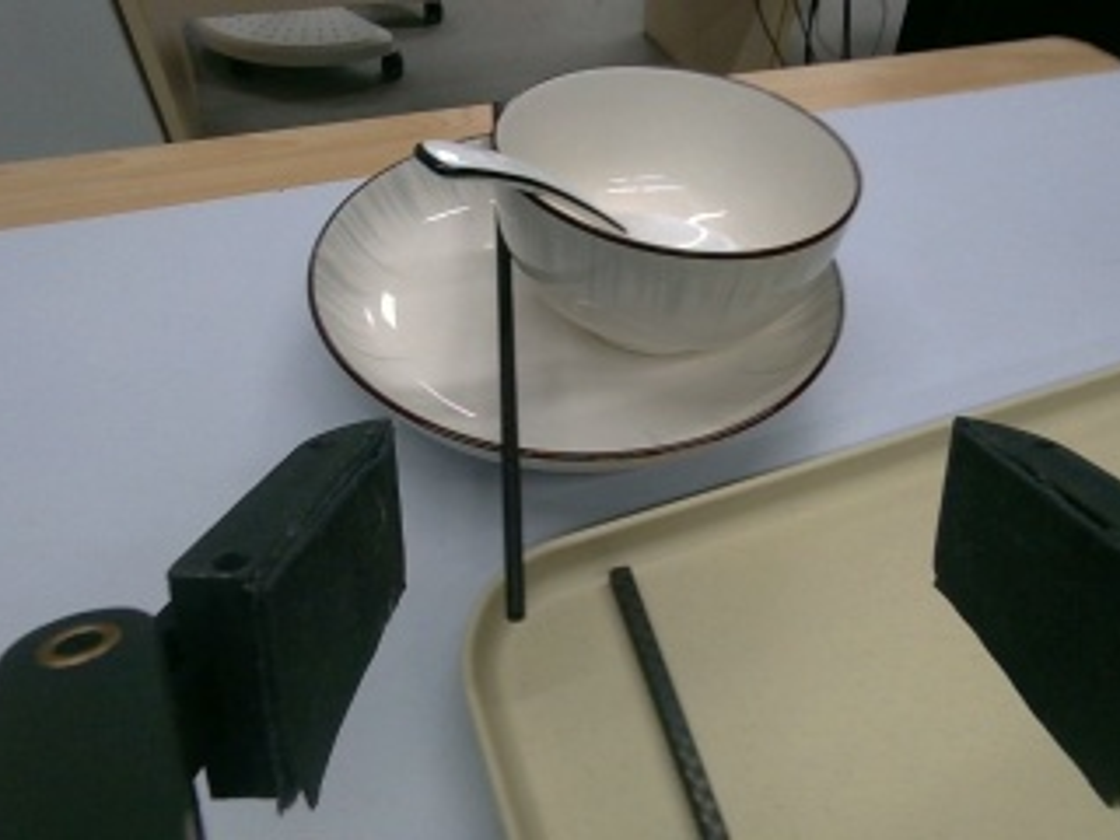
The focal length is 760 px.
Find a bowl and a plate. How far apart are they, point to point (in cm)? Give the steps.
Bowl: pixel (698, 155), depth ≈ 27.7 cm
Plate: pixel (621, 407), depth ≈ 24.8 cm
Gap across the image ≈ 9.7 cm
Depth gap = 27.7 - 24.8 = 2.9 cm
Distance = sqrt(gap across the image^2 + depth gap^2) = sqrt(9.7^2 + 2.9^2) = 10.1 cm
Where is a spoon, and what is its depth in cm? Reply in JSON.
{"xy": [453, 159], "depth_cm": 18.8}
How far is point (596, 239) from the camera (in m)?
0.202
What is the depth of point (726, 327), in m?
0.225
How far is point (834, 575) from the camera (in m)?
0.216
